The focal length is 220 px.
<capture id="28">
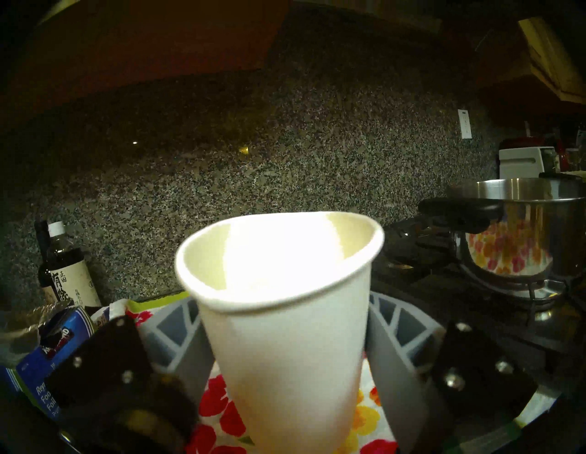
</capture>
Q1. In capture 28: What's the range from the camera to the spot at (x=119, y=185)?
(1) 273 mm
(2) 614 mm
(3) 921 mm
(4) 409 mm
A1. (4)

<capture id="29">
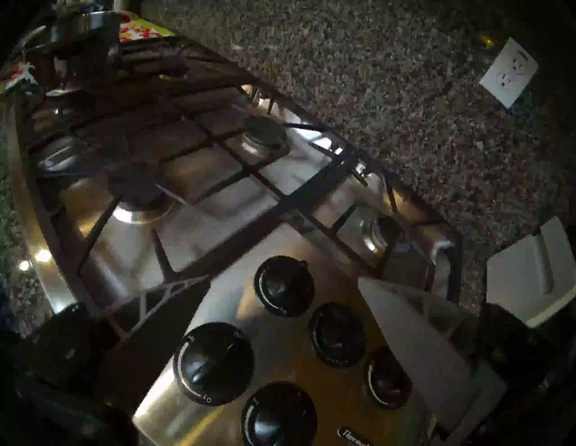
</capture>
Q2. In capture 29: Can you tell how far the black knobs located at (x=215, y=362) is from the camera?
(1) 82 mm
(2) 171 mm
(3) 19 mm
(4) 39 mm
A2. (2)

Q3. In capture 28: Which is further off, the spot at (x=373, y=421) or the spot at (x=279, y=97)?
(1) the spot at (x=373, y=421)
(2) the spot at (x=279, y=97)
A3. (2)

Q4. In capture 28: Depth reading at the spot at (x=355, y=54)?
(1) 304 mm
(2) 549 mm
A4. (2)

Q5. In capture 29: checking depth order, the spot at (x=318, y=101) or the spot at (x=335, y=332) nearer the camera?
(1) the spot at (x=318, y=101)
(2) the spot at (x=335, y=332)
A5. (2)

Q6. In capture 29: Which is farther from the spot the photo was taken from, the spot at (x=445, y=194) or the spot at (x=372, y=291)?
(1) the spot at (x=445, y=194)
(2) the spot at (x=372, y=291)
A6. (1)

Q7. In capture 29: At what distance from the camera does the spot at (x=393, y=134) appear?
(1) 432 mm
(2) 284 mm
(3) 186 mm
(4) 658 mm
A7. (1)

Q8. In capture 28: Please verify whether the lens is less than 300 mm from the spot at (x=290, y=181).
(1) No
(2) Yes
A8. (1)

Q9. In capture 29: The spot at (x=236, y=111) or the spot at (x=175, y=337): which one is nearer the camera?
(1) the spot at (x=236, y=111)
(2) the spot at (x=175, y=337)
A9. (2)

